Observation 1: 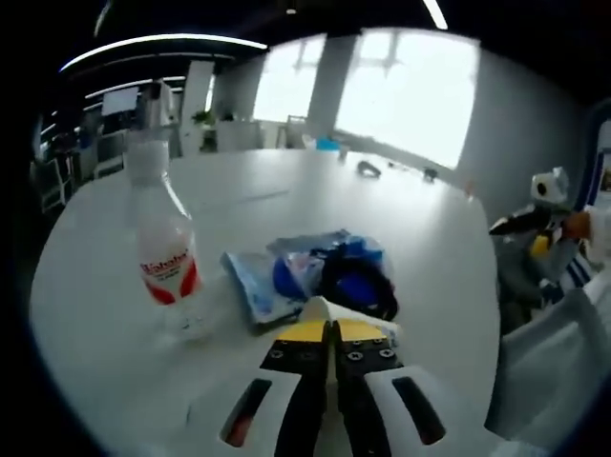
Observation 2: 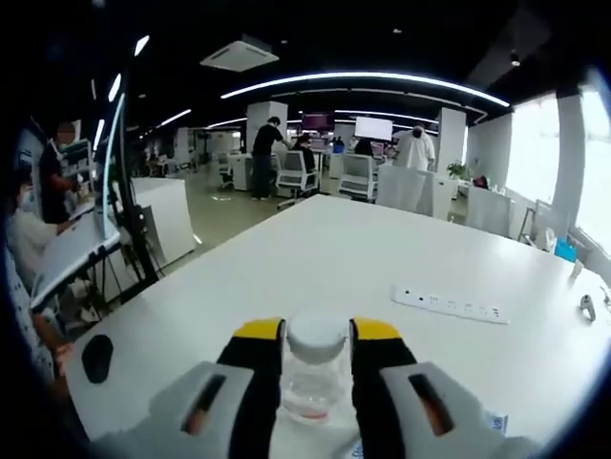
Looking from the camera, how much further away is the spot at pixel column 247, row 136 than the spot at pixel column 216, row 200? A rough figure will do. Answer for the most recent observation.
1417 mm.
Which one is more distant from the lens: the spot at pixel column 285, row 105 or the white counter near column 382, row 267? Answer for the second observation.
The spot at pixel column 285, row 105.
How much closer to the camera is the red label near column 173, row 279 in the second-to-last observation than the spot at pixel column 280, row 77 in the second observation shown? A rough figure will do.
3249 mm.
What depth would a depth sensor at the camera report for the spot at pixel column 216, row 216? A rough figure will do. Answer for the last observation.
2740 mm.
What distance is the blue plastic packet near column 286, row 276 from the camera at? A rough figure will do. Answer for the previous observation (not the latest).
246 mm.
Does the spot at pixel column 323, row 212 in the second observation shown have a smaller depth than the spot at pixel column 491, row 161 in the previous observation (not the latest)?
Yes.
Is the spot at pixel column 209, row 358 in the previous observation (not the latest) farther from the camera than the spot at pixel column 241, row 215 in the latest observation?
No.
